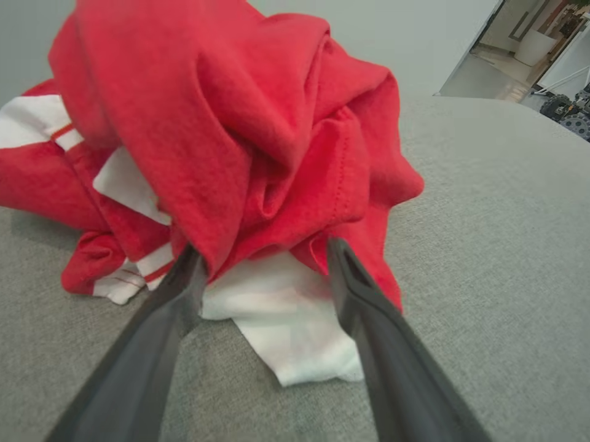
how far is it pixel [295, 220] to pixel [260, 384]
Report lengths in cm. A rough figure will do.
8
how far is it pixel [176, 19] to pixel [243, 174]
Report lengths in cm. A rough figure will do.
5
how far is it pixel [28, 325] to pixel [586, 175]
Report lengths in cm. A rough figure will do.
66
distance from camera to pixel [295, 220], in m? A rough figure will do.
0.11
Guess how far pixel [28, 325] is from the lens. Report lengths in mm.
132
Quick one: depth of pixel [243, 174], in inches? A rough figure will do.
4
